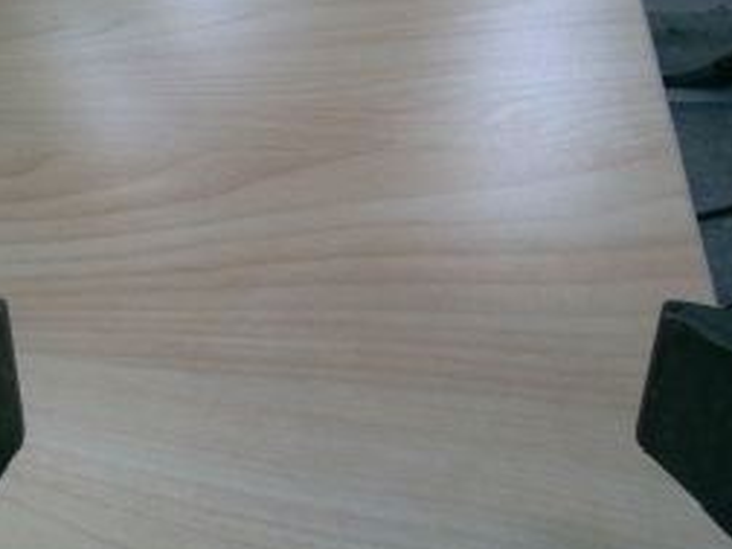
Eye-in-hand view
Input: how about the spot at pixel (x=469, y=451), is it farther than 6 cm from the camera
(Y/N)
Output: Y.
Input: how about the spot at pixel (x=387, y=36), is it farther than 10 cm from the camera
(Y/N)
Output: Y.
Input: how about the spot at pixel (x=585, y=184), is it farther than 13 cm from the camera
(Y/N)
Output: Y.
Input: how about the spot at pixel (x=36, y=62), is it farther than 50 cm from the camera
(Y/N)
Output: N.
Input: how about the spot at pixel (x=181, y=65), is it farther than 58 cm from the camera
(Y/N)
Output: N.
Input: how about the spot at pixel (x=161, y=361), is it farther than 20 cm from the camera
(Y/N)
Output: N.
